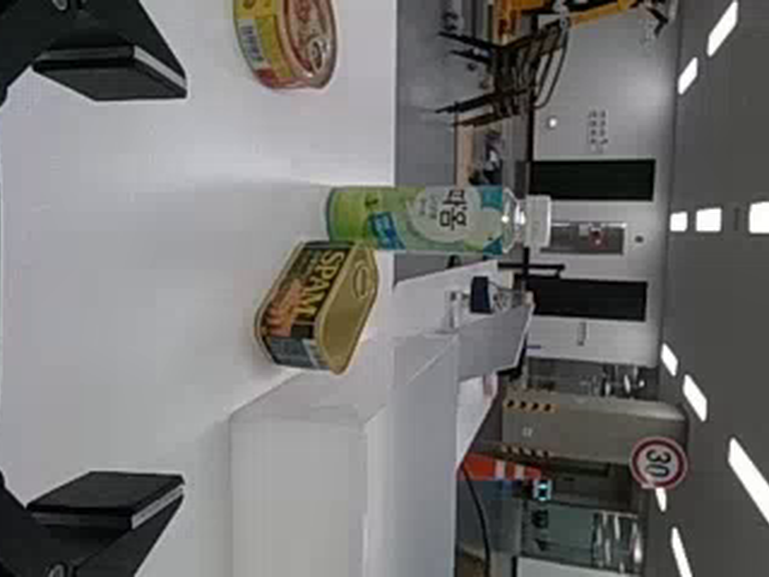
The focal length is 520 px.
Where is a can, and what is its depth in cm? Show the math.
Location: (320, 301)
Edges: (292, 366), (341, 244)
Span in the image = √((341 - 292)² + (366 - 244)²) = 131 px
Real span ≈ 9.3 cm
Distance from the camera = focal length · real span / span in the image = 520 · 9.3 / 131 = 36.9 cm
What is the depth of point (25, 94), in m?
0.189
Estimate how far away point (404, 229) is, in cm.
41.2
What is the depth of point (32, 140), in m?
0.192
